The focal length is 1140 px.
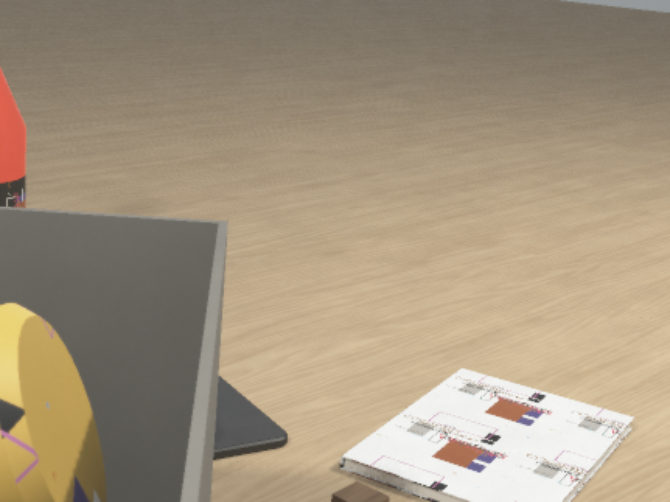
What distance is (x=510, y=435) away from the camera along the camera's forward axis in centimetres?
82.8

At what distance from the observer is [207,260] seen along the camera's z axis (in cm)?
52.4

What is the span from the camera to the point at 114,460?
21.71 inches

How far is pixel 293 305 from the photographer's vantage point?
1077 mm

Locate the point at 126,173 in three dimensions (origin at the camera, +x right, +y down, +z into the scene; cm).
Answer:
(-28.0, -10.5, 152.2)

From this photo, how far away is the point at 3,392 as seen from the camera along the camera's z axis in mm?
320

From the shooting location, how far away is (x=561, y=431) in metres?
0.844

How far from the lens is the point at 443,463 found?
0.775 metres

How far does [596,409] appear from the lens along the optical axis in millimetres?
888

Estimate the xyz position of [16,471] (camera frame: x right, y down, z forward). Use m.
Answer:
(-0.090, 0.063, 0.315)

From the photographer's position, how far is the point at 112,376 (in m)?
0.538

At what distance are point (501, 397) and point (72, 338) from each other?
1.459 ft

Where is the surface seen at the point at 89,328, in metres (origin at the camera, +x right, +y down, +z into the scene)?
(-0.116, 0.037, 0.531)
